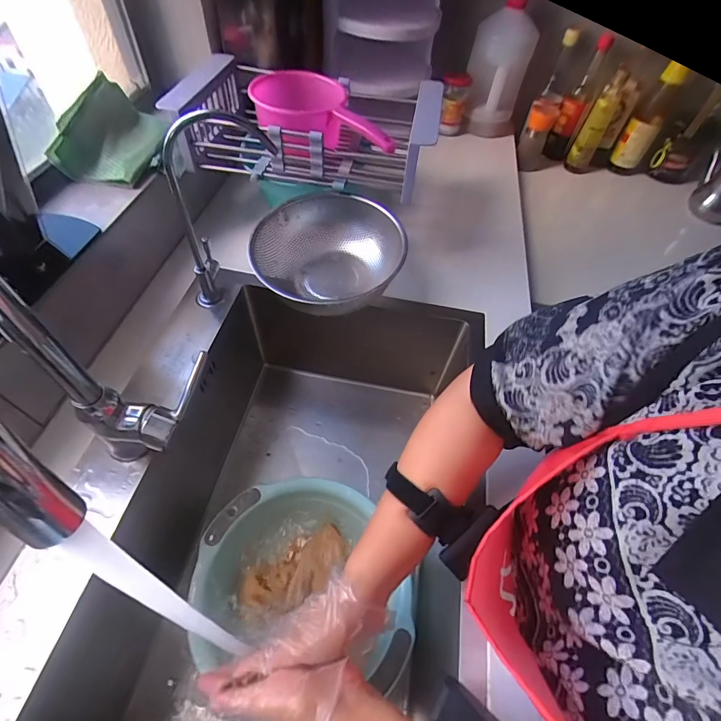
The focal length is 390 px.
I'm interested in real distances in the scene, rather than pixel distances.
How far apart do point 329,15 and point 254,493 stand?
980mm

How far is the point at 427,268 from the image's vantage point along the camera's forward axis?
0.71 metres

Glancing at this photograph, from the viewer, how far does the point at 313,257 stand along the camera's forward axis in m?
0.64

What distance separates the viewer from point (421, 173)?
30.32 inches

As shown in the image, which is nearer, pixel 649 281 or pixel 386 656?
pixel 649 281

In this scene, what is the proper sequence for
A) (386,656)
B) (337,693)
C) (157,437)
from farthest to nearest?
(386,656) > (157,437) > (337,693)

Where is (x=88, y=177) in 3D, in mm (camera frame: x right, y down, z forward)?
(-385, -260, 557)

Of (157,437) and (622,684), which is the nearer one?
(622,684)

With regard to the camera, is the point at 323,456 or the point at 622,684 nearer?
the point at 622,684

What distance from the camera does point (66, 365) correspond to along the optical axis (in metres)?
0.33

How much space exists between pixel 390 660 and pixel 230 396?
1.590ft

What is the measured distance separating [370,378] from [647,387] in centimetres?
52.4

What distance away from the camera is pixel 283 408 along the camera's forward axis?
0.73 meters

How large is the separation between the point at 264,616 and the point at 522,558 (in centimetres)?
34.5

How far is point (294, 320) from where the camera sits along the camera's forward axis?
641 mm

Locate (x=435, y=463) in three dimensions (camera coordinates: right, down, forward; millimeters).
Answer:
(67, 92, 350)

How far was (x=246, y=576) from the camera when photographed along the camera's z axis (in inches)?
21.02

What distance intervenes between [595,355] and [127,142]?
68.5 centimetres

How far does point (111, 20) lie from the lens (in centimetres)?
61.8

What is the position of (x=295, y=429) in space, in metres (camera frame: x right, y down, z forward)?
(-0.115, 0.123, 0.699)

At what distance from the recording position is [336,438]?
694 mm

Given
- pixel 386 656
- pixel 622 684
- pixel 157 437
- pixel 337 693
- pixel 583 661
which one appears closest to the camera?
pixel 622 684

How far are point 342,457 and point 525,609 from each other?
39.8cm
